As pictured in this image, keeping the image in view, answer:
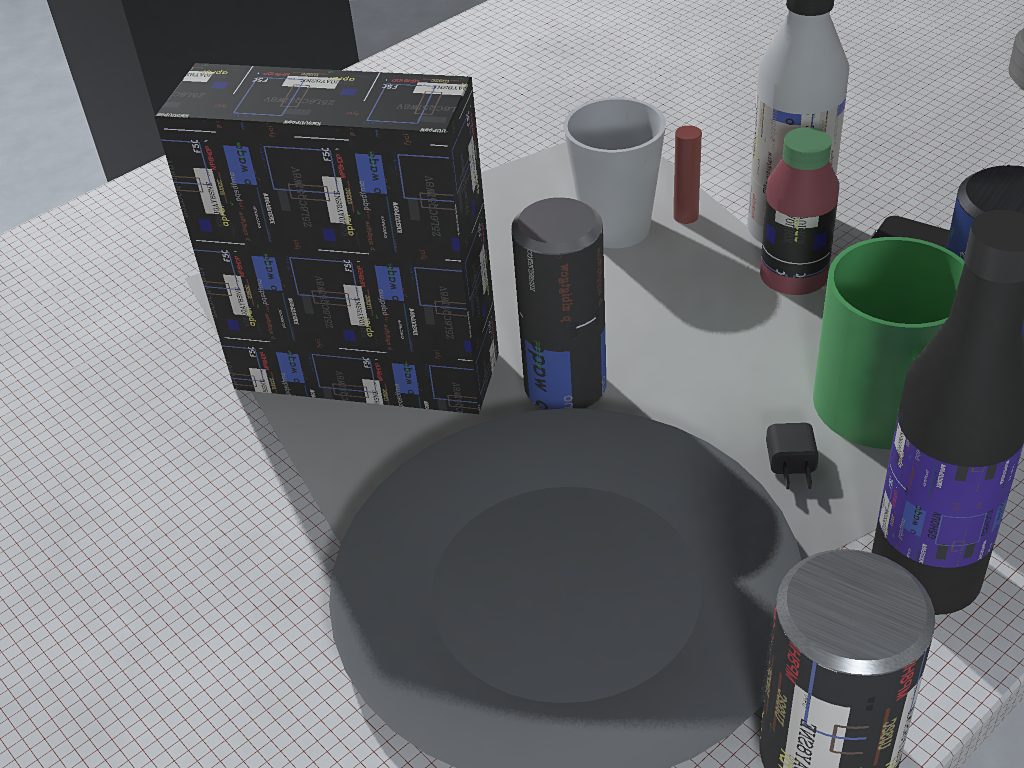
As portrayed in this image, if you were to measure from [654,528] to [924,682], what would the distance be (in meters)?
0.167

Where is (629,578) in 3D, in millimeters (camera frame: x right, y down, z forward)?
(65, 108, 713)

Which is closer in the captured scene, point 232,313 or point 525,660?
point 525,660

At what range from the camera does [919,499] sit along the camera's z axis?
63.7 centimetres

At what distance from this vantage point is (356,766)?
644 mm

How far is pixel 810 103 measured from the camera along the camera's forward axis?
843mm

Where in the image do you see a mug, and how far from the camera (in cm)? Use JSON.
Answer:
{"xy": [874, 346], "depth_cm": 72.8}

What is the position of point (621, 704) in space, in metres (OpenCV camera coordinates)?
(0.055, 0.162, 0.652)

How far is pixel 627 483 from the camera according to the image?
76.2cm

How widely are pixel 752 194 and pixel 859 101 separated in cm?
20.8

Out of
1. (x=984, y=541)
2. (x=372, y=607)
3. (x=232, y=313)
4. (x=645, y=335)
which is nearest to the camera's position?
(x=984, y=541)

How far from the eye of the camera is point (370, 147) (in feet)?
2.283

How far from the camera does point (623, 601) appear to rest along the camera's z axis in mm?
702

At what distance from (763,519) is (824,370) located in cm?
10.9

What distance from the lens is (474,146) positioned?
2.437ft

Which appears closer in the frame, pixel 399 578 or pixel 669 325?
pixel 399 578

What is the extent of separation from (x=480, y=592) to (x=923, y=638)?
0.852 ft

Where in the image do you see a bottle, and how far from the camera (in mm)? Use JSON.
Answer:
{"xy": [800, 215], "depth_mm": 842}

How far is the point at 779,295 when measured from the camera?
0.888m
